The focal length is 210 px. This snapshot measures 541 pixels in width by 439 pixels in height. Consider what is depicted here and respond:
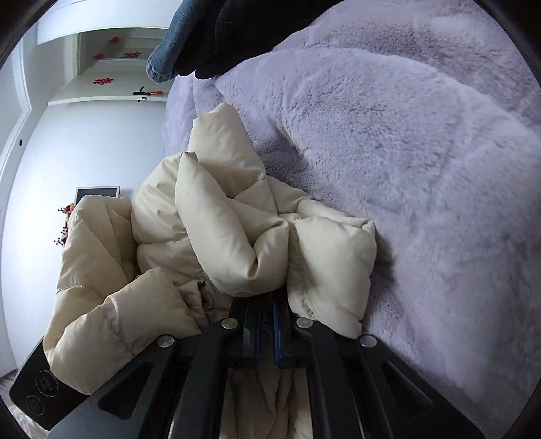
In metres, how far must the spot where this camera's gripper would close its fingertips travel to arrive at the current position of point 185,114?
0.349

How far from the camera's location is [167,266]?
0.111 m

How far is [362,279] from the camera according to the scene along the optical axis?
0.066 m

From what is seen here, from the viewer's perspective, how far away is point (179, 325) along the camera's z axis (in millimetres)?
76

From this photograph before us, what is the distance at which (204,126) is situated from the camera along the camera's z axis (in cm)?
10.5

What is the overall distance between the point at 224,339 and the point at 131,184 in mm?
1859

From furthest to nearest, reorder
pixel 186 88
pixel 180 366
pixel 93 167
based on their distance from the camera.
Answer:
1. pixel 93 167
2. pixel 186 88
3. pixel 180 366

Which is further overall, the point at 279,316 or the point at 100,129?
the point at 100,129

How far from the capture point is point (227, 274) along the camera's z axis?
80 mm

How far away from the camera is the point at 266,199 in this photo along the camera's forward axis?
3.98 inches

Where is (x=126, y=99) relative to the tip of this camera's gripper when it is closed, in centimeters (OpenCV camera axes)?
(-143.4, -138.3, 136.6)

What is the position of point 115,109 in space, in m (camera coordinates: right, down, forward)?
(-1.491, -1.200, 1.436)

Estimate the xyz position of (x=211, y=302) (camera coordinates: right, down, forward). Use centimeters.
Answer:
(-2.7, 3.8, 10.2)

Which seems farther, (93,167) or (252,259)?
(93,167)

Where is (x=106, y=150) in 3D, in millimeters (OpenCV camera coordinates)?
(-1419, -708, 1377)

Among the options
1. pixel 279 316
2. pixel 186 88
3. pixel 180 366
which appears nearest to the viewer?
pixel 180 366

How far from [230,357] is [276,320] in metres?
0.025

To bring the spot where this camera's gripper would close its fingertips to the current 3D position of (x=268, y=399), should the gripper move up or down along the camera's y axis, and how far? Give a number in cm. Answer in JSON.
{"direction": "down", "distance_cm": 4.8}

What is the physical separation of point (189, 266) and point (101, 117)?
7.497 ft

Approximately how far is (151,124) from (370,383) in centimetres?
225.3

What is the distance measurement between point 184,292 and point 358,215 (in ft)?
0.300

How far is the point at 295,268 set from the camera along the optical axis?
85 millimetres

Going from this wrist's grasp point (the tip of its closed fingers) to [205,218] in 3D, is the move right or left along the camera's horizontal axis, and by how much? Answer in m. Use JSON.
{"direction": "left", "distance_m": 0.025}

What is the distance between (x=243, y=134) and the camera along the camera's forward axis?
0.107 metres

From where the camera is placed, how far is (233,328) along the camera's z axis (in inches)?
2.90
